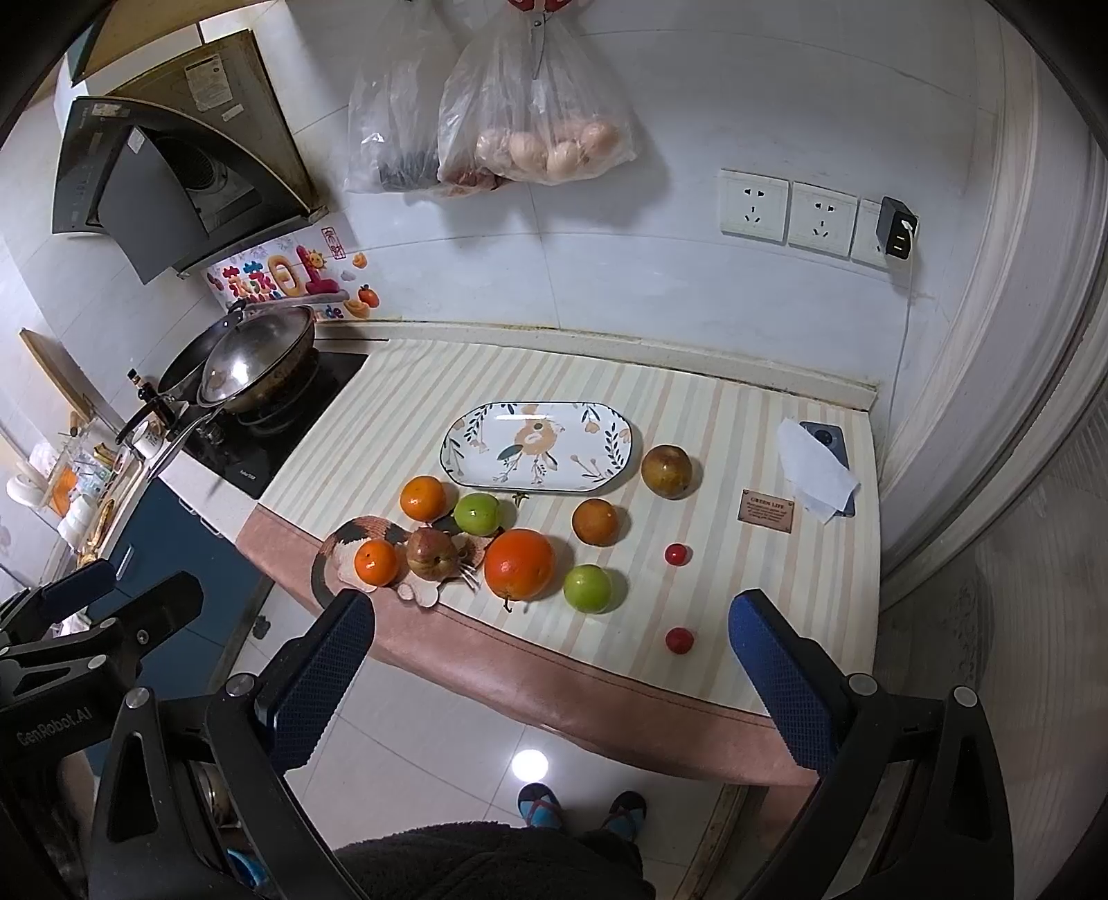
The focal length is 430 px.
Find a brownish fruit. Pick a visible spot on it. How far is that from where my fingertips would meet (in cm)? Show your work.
Where the fingertips would meet: pixel (554, 589), depth ≈ 12.9 cm
Brownish fruit: pixel (667, 471), depth ≈ 50.1 cm
Ahead = object depth - fingertip depth = 50.1 - 12.9 = 37.2 cm
Right of the fingertips ≈ 13.9 cm
Down from the fingertips ≈ -3.6 cm
Distance = √(ahead² + right² + down²) = √(37.2² + 13.9² + (-3.6)²) = 39.9 cm
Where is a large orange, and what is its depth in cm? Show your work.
Location: (520, 563)
Edge pixels: (483, 565), (557, 565)
Size in pixels = 557 - 483 = 74 px
Actual size ≈ 8.3 cm
Depth = focal length · actual size / size in pixels = 430 · 8.3 / 74 = 48.2 cm
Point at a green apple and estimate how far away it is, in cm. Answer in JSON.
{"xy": [587, 587], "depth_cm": 43.5}
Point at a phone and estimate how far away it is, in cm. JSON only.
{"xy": [827, 435], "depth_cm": 53.5}
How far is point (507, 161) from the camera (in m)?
0.406
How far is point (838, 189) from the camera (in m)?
0.336
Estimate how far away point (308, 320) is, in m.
0.743
